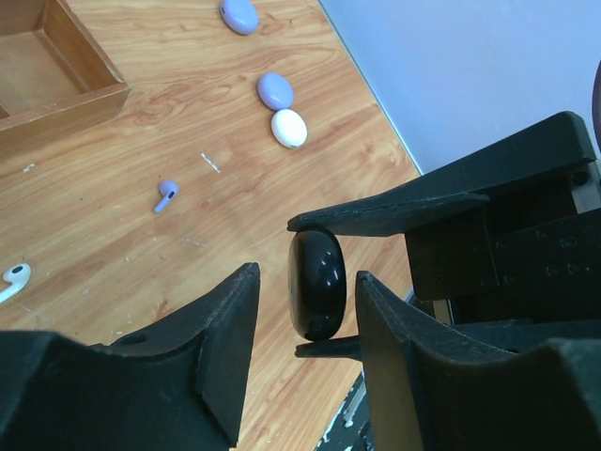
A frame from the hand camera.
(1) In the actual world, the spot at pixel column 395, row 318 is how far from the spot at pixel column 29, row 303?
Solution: 268 millimeters
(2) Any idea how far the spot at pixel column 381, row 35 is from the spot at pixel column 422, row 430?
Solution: 743 millimeters
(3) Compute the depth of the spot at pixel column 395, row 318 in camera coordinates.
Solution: 91 millimeters
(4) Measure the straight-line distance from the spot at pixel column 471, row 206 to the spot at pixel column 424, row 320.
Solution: 94 millimeters
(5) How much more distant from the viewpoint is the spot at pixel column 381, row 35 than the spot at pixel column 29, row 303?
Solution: 429 millimeters
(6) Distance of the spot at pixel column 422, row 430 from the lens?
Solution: 63 millimeters
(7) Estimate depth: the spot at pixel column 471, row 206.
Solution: 165 millimeters
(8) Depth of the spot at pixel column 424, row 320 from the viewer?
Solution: 90 millimeters
